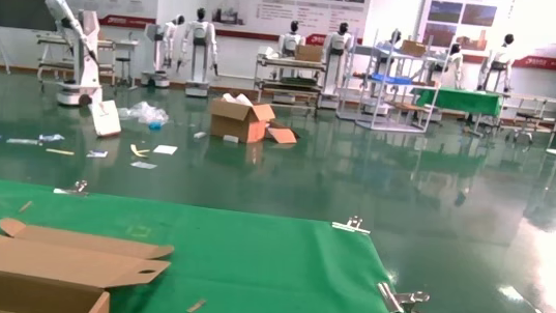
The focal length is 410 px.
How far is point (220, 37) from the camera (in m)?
6.471
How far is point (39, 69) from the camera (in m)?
6.434
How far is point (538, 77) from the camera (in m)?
5.932
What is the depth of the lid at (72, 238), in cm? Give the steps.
Actual span ≈ 29.1 cm
Edges: (0, 226), (168, 254)
Span in the image = sqrt((168 - 0)^2 + (254 - 226)^2) = 170 px
Distance = focal length * actual span / span in the image = 410 * 29.1 / 170 = 70.2 cm
